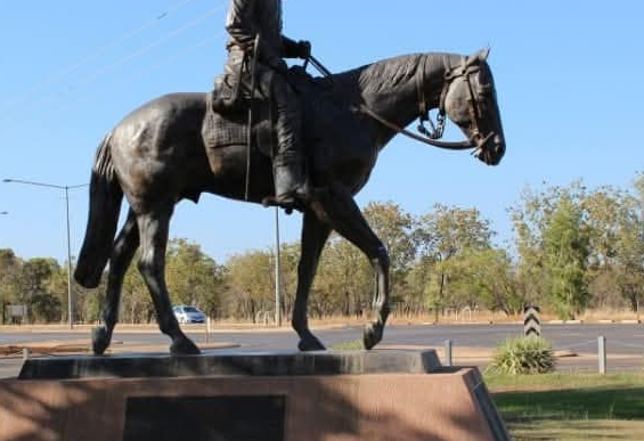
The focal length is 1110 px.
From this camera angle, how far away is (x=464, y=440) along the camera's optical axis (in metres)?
6.81

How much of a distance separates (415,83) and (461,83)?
337 mm

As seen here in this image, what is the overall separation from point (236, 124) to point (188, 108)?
1.41 ft

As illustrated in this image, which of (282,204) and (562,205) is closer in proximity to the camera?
(282,204)

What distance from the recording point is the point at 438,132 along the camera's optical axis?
7.81 m

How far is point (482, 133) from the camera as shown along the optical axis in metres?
7.60

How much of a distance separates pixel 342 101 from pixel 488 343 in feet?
77.8

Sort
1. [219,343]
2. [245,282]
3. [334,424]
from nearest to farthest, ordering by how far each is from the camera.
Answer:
[334,424] → [219,343] → [245,282]

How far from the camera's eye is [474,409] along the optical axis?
686cm

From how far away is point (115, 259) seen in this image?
27.5 feet

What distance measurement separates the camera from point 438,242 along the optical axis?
65.0 meters

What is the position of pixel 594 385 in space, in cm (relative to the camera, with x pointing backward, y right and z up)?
(-1850, 451, -274)

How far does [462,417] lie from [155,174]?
2.81m

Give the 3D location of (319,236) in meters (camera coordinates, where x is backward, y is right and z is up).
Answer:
(-8.08, -0.02, -0.12)

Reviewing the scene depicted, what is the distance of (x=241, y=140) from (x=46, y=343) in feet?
102

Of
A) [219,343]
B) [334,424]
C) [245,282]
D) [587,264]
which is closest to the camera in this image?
[334,424]

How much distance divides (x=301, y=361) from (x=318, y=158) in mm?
1410

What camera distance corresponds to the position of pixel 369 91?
7.81 m

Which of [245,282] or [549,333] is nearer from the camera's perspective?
[549,333]

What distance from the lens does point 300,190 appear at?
7.46 m

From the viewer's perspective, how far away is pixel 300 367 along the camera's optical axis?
7329 millimetres

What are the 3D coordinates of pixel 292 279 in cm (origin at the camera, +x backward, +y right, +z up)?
(-6447, -173, -346)
